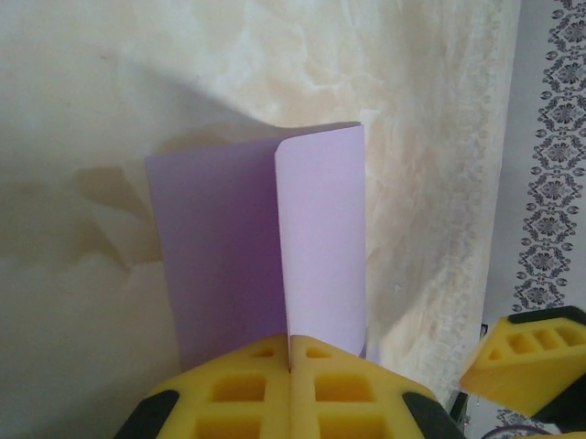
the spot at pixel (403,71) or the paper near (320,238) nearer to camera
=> the paper near (320,238)
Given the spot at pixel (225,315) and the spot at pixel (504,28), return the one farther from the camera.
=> the spot at pixel (504,28)
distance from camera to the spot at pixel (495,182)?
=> about 52 cm
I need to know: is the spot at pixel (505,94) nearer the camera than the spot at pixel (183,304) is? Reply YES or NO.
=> NO
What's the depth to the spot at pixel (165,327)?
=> about 8 cm
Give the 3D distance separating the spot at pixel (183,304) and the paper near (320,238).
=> about 6 cm
